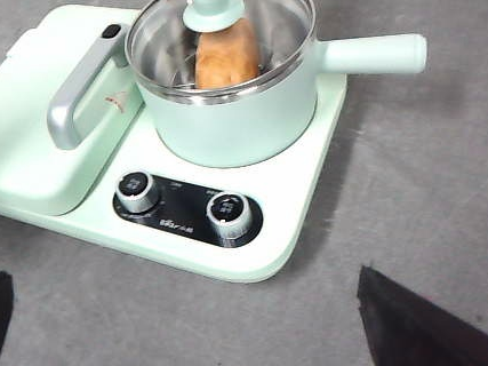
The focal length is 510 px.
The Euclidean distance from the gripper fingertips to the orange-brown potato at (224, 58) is 0.308 m.
